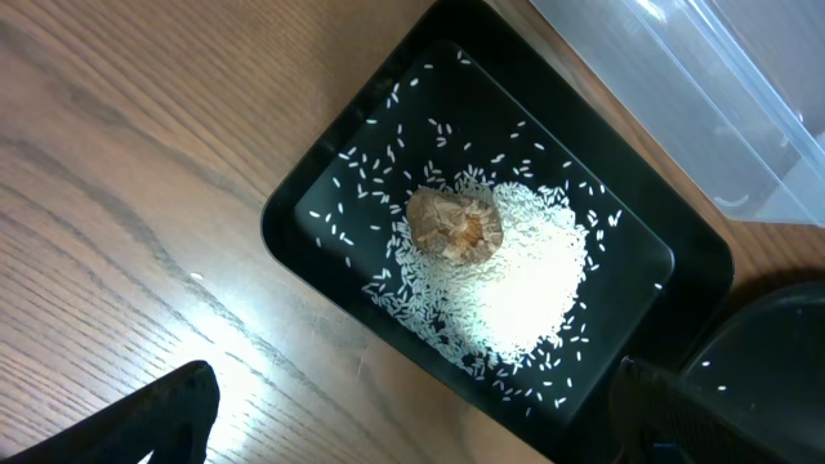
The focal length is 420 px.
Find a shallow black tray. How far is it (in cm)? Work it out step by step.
Location: (494, 90)
Edges: (349, 106), (667, 366)
Size in the image = sqrt((667 - 349)^2 + (366 - 106)^2) = 411 px
Actual size ≈ 28.0 cm
Depth = focal length * actual size / size in the image = 420 * 28.0 / 411 = 28.6 cm
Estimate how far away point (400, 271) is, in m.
0.271
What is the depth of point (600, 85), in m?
0.304
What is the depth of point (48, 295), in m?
0.232
